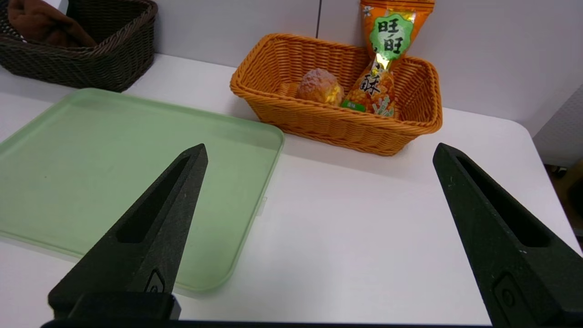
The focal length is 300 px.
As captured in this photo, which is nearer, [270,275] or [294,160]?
[270,275]

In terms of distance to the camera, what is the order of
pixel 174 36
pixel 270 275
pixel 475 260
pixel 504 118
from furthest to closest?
1. pixel 174 36
2. pixel 504 118
3. pixel 270 275
4. pixel 475 260

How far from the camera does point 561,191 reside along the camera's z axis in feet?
4.778

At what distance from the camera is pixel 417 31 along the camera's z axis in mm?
437

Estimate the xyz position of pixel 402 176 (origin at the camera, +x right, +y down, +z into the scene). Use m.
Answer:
(0.159, 0.016, 0.430)

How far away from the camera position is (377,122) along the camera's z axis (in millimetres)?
374

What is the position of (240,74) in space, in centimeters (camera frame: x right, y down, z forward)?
(-7.6, -13.2, 42.6)

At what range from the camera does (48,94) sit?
0.511 metres

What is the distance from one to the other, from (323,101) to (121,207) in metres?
0.317

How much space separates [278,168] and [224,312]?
20.1cm

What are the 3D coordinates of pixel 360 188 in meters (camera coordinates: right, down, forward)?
(0.092, 0.031, 0.410)

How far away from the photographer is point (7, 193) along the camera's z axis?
370mm

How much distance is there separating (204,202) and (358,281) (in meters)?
0.210

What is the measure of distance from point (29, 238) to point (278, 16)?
1.527 ft

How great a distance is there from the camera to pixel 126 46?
1.587 ft

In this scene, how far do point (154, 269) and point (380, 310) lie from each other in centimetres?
29.0

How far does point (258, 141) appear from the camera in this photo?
0.456 m

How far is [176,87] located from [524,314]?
57.7 cm

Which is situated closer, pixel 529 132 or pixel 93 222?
pixel 93 222

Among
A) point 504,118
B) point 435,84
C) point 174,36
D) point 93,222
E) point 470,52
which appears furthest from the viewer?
point 174,36

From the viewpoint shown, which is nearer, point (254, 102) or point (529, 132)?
point (254, 102)

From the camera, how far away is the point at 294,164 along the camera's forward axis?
1.424ft

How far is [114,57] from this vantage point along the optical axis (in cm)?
46.2
